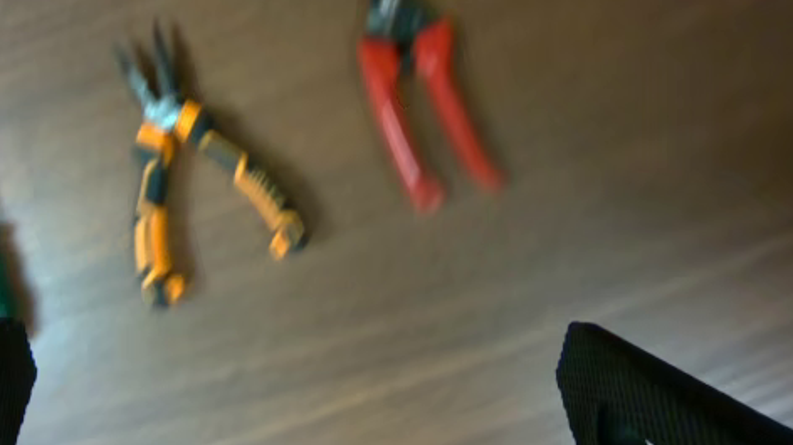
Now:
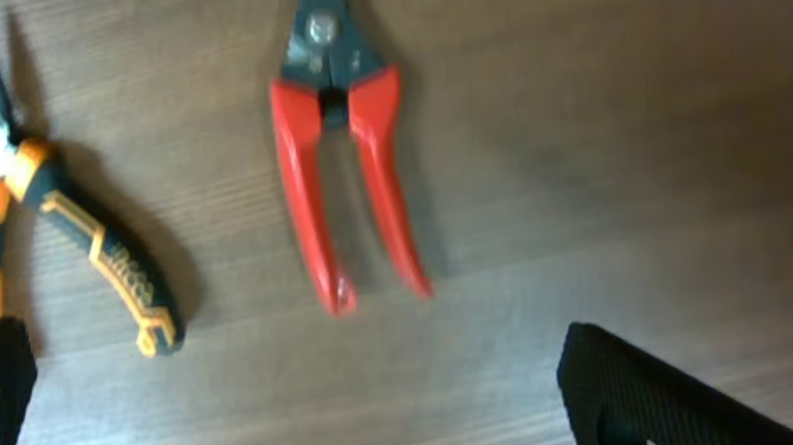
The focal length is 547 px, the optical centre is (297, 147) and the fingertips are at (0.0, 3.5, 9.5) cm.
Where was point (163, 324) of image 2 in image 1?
[293, 223]
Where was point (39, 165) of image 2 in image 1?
[198, 114]
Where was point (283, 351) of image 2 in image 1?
[384, 254]
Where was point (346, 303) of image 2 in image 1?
[431, 200]
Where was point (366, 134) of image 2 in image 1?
[431, 65]
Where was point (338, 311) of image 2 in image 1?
[425, 208]
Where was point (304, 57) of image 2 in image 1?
[380, 23]
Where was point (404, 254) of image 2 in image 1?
[473, 152]
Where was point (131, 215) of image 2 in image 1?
[264, 157]
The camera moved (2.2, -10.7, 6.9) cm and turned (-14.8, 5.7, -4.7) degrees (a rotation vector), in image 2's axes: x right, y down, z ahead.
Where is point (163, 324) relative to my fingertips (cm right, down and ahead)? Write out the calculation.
Match in image 1: (293, 223)
Lens distortion: small
With the camera's turn undone = (293, 223) rotated by (14.8, -5.7, 4.7) degrees = (238, 78)
Disparity in y = 78 - 324 = -246 px
Pixels from centre = 78 - 147 = -69 px
Depth = (focal length × move down - pixels from centre × move ahead) / disparity = (547 × (-10.7) - (-69) × 6.9) / (-246) = (-5852.9 - (-476.1)) / (-246) = -5376.8 / (-246) = 21.9 cm
Right of the camera = (x - centre x) × depth / focal length = (163 - 297) × 21.9 / 547 = -5.4 cm
Down from the camera = (y - centre y) × depth / focal length = (324 - 147) × 21.9 / 547 = 7.1 cm
From the fingertips = (right, down, depth) - fingertips = (-5.4, 7.1, 21.9) - (0.0, 3.5, 9.5) = (-5.4, 3.6, 12.4) cm
Between the fingers? no
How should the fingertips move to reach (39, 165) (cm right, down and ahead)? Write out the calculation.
Match in image 1: (198, 114)
Lens distortion: small
With the camera's turn undone = (198, 114) rotated by (14.8, -5.7, 4.7) degrees = (143, -47)
Disparity in y = -47 - 165 = -212 px
Pixels from centre = -47 - 147 = -194 px
Depth = (focal length × move down - pixels from centre × move ahead) / disparity = (547 × (-10.7) - (-194) × 6.9) / (-212) = (-5852.9 - (-1338.6)) / (-212) = -4514.3 / (-212) = 21.3 cm
Right of the camera = (x - centre x) × depth / focal length = (39 - 297) × 21.3 / 547 = -10.0 cm
Down from the camera = (y - centre y) × depth / focal length = (165 - 147) × 21.3 / 547 = 0.7 cm
From the fingertips = (right, down, depth) - fingertips = (-10.0, 0.7, 21.3) - (0.0, 3.5, 9.5) = (-10.0, -2.8, 11.8) cm
Between the fingers? no
